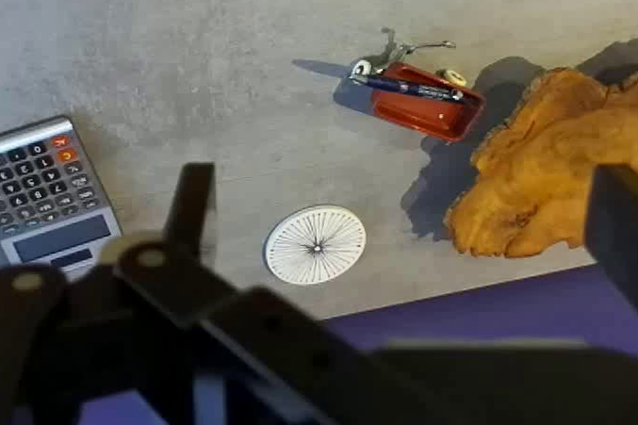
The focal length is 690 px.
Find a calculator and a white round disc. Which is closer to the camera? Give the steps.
Calculator: at (23, 171), depth ≈ 56.6 cm
White round disc: at (316, 243), depth ≈ 69.6 cm
Compare the depths: 56.6 < 69.6
Closer: calculator
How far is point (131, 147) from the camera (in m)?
0.591
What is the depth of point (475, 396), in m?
0.087
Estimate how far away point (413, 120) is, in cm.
59.7
